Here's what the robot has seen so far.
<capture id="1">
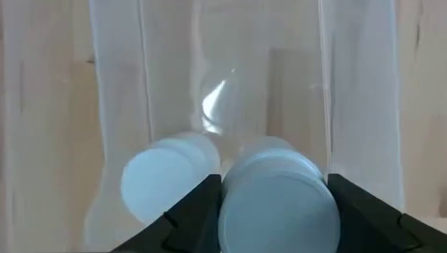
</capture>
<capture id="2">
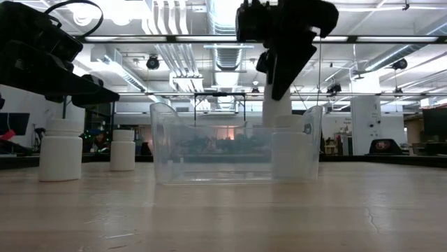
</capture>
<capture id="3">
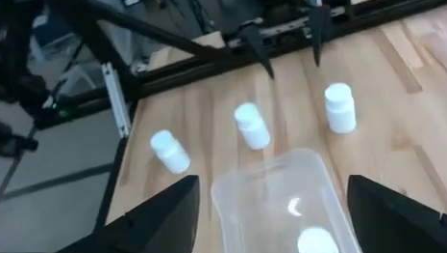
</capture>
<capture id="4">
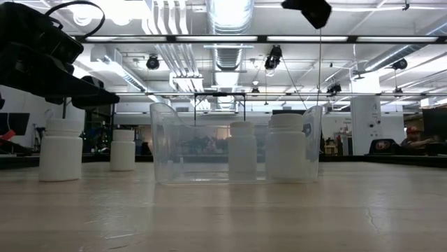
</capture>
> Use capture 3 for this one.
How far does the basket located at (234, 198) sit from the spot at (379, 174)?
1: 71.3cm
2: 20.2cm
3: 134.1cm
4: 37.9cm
2
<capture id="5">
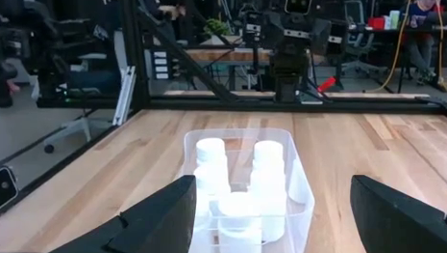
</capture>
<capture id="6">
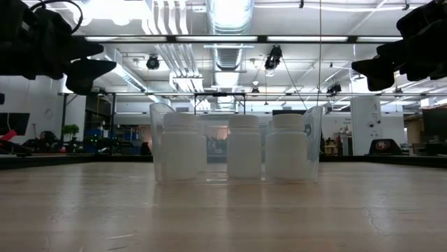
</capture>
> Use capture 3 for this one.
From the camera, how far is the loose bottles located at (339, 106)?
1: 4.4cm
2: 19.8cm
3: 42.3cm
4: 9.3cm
3
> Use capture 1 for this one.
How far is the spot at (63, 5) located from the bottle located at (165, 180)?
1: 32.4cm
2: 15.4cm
2
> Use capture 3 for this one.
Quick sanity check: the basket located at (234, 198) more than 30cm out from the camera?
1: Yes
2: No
1
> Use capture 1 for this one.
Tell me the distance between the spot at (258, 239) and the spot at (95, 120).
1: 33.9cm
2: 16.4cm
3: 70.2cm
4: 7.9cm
2
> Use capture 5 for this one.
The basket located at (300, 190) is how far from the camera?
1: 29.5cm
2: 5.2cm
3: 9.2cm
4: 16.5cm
1
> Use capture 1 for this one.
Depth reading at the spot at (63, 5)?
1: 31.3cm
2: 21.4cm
2
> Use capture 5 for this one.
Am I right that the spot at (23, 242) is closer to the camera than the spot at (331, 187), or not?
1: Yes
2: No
1
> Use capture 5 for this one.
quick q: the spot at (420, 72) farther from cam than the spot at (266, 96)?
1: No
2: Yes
2
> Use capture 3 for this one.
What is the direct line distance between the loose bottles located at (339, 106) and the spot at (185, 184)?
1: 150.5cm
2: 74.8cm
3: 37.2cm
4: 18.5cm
3
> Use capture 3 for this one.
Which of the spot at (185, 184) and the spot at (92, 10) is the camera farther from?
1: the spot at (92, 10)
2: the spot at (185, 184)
1
